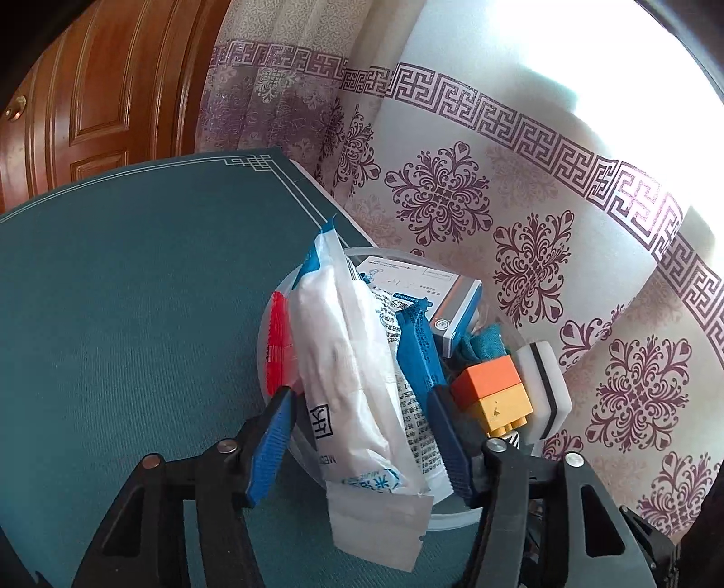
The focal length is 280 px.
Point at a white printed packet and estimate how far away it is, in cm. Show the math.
Pixel: (343, 353)
Edges: (308, 408), (397, 389)
Apparent size = √((397 - 308)² + (408 - 389)²) = 91 px
Physical size ≈ 3.5 cm
Depth = focal length × physical size / apparent size = 280 × 3.5 / 91 = 10.8 cm
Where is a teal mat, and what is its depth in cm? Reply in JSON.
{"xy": [135, 294], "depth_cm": 16.8}
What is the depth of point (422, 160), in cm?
27.7
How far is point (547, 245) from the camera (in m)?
0.230
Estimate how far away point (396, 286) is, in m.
0.191
